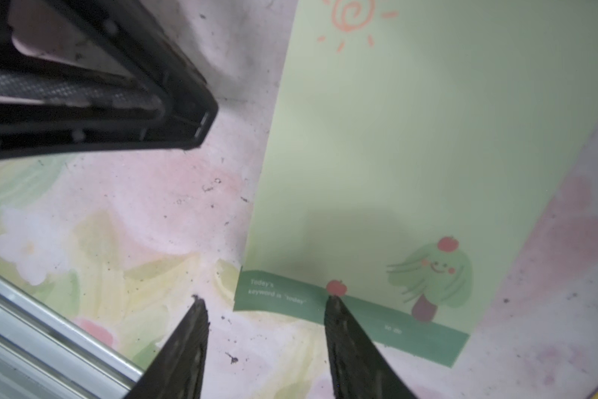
Teleop question: on the wrist feed, do I drive up or down to aim at the thin pale page?

up

What's the range from the camera to the thin pale page in cm?

7.4

Am I to the right of the thin pale page, meaning I should slide left? (Y/N)

N

